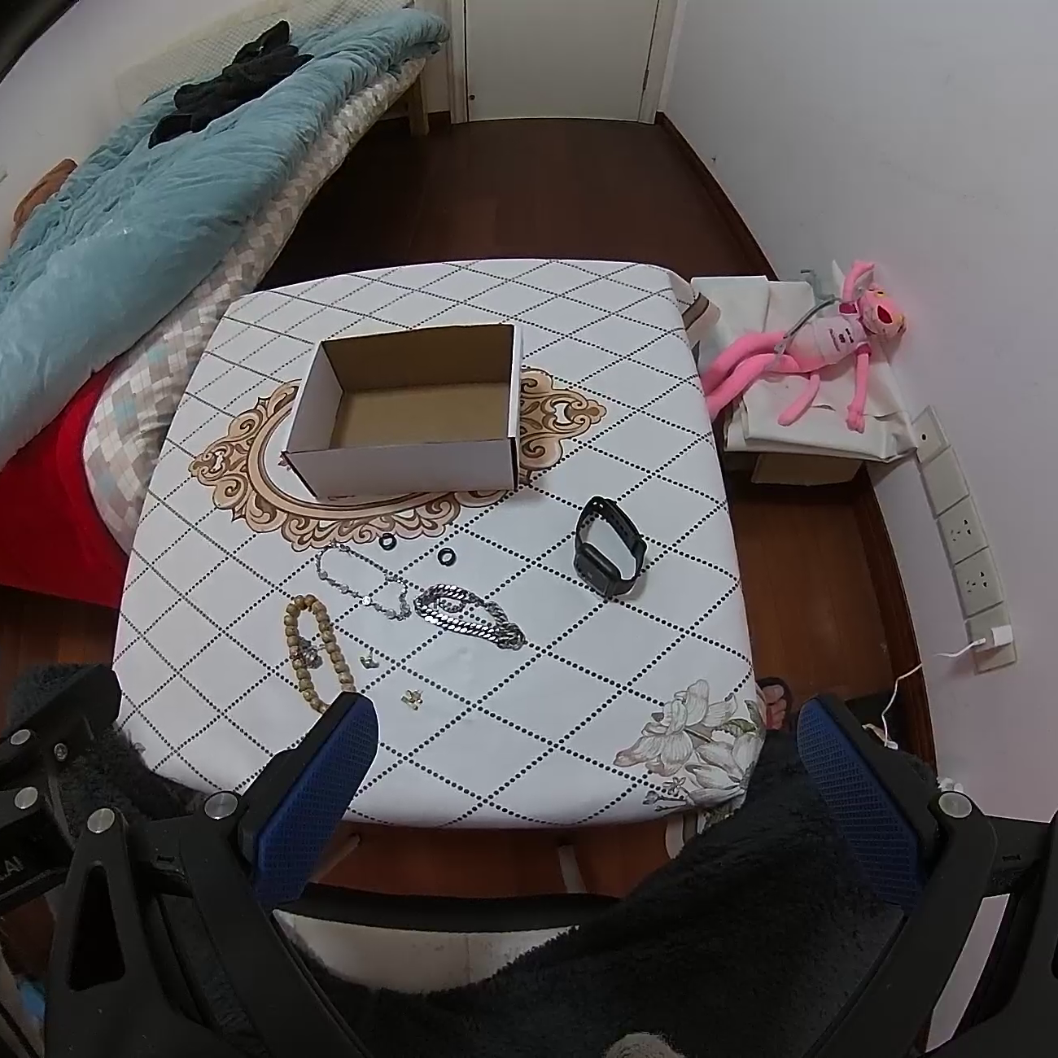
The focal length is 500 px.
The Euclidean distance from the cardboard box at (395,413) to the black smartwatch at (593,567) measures 23.1 cm.
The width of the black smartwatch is 6.2 cm.
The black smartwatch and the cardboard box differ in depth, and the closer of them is the black smartwatch.
